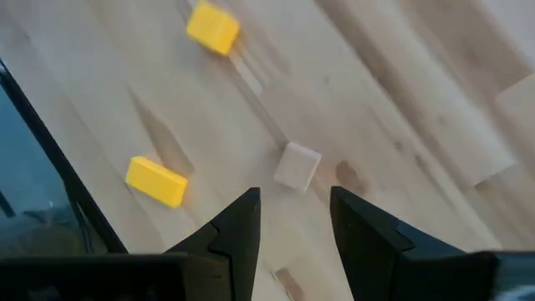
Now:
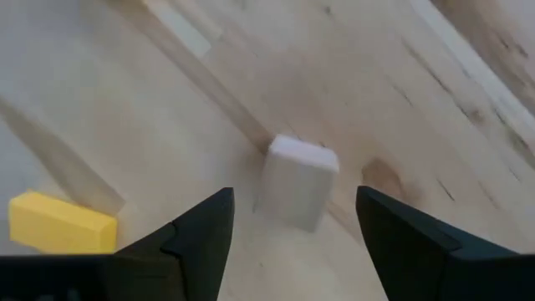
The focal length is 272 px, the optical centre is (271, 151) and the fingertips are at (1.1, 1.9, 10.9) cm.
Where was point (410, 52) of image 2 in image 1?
[368, 109]
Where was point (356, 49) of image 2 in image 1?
[340, 103]
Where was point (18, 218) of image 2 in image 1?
[134, 169]
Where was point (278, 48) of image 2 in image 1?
[300, 97]
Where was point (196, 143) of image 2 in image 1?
[245, 140]
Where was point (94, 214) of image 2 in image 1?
[175, 175]
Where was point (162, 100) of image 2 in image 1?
[231, 115]
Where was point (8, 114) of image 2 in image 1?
[140, 109]
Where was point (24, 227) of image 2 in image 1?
[136, 175]
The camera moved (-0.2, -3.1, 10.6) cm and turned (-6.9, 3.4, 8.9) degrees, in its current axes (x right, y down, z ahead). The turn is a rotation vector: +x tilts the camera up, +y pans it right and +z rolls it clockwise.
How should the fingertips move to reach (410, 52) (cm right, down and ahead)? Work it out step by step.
Same point in image 1: (368, 109)
Lens distortion: small
Corrected for the turn = (368, 109) rotated by (6.9, -3.4, -8.9) degrees = (343, 62)
Shift in x = 343 − 410 = -67 px
Pixels from centre = 343 − 271 = 72 px
Depth = (focal length × move right − pixels from centre × move ahead) / shift = (272 × (-0.2) − 72 × 10.6) / (-67) = (-54.4 − 763.2) / (-67) = -817.6 / (-67) = 12.2 cm
Right of the camera = (x − centre x) × depth / focal length = (410 − 271) × 12.2 / 272 = 6.2 cm
Down from the camera = (y − centre y) × depth / focal length = (52 − 151) × 12.2 / 272 = -4.4 cm
Offset = (right, down, depth) − fingertips = (6.2, -4.4, 12.2) − (1.1, 1.9, 10.9) = (5.1, -6.3, 1.3) cm
Between the fingers? no
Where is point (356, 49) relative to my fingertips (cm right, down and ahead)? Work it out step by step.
Same point in image 1: (340, 103)
Lens distortion: small
Corrected for the turn = (340, 103) rotated by (6.9, -3.4, -8.9) degrees = (314, 60)
Shift in x = 314 − 356 = -42 px
Pixels from centre = 314 − 271 = 43 px
Depth = (focal length × move right − pixels from centre × move ahead) / shift = (272 × (-0.2) − 43 × 10.6) / (-42) = (-54.4 − 455.8) / (-42) = -510.2 / (-42) = 12.1 cm
Right of the camera = (x − centre x) × depth / focal length = (356 − 271) × 12.1 / 272 = 3.8 cm
Down from the camera = (y − centre y) × depth / focal length = (49 − 151) × 12.1 / 272 = -4.5 cm
Offset = (right, down, depth) − fingertips = (3.8, -4.5, 12.1) − (1.1, 1.9, 10.9) = (2.7, -6.4, 1.2) cm
Between the fingers? no
